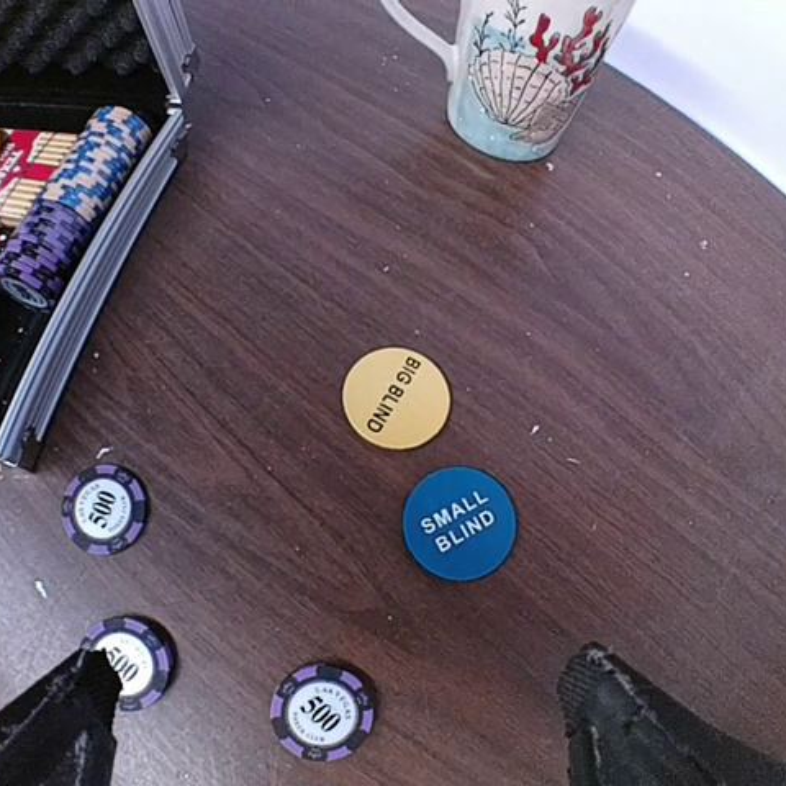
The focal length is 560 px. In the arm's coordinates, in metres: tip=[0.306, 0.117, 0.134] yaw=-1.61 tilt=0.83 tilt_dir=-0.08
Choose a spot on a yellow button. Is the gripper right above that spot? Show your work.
Yellow button: at (397, 392)
Going straight down, the gripper lands at: (325, 652)
Error right in the picture ≈ 0.033 m
Error up in the picture ≈ 0.110 m
Picture right, in the arm's axes = (cos(yaw), sin(yaw)) = (cos(-1.61), sin(-1.61)) = (-0.039, -0.999)
Picture up, in the arm's axes = (-sin(yaw), cos(yaw)) = (0.999, -0.039)
Move = error right × picture right + error up × picture up = 0.033 × (-0.039, -0.999) + 0.110 × (0.999, -0.039) = (0.109, -0.037) m
Target = tip + move = (0.306, 0.117) + (0.109, -0.037) = (0.415, 0.080) m
Length of the move = √(0.109² + (-0.037)²) = 0.115 m
Lined up (within 0.02 m)? 0.115 ≥ 0.02, so no
